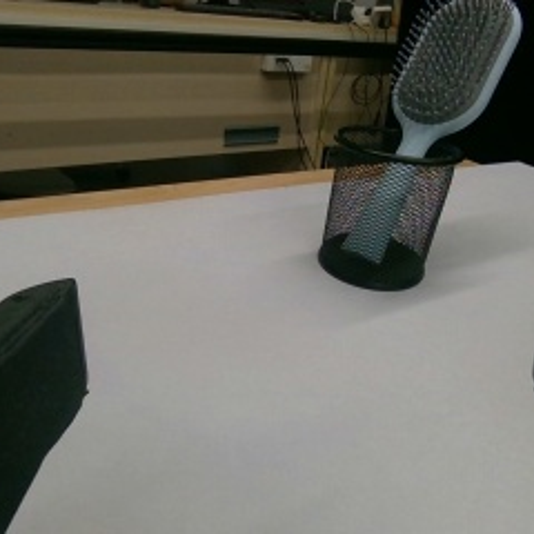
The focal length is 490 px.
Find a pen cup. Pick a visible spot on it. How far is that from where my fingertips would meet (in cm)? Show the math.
Where the fingertips would meet: pixel (299, 298), depth ≈ 11.4 cm
Pen cup: pixel (390, 185), depth ≈ 31.5 cm
Forward = object depth - fingertip depth = 31.5 - 11.4 = 20.1 cm
Right of the fingertips ≈ 7.7 cm
Down from the fingertips ≈ -6.0 cm
Straight-line distance = √(forward² + right² + down²) = √(20.1² + 7.7² + (-6.0)²) = 22.3 cm
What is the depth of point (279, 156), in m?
1.78
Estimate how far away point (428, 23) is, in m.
0.35
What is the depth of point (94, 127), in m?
1.39
